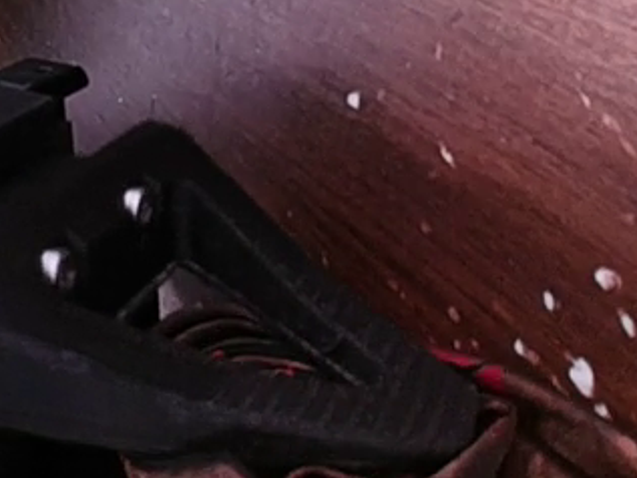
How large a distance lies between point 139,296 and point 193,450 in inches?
1.42

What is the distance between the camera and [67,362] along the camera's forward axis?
8.0 centimetres

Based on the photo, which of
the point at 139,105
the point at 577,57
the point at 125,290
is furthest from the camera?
the point at 139,105

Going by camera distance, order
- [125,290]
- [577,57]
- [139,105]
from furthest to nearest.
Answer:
1. [139,105]
2. [125,290]
3. [577,57]

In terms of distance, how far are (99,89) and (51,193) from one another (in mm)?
103

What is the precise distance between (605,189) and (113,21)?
14.6 centimetres

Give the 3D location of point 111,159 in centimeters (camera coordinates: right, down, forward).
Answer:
(-3.5, -1.3, 11.2)

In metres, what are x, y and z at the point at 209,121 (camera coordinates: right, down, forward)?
(-0.025, -0.027, 0.154)

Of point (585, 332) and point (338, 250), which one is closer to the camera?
point (585, 332)

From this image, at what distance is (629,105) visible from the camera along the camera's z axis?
8.4 cm

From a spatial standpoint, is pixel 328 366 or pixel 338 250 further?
pixel 338 250

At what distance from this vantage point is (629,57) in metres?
0.083

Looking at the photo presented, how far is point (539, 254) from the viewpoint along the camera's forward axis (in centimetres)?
9.9

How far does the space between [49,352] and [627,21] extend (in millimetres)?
87

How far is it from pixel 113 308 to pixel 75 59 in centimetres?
12.7

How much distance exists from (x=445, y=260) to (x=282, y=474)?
44 mm

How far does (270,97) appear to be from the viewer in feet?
0.451

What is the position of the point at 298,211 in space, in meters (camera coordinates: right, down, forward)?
(-0.004, -0.005, 0.136)

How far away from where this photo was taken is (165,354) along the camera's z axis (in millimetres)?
87

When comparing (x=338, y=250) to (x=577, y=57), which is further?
(x=338, y=250)

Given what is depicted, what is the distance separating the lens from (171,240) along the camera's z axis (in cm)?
11.8

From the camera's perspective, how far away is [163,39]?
16.4cm

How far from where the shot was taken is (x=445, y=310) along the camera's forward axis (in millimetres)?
113
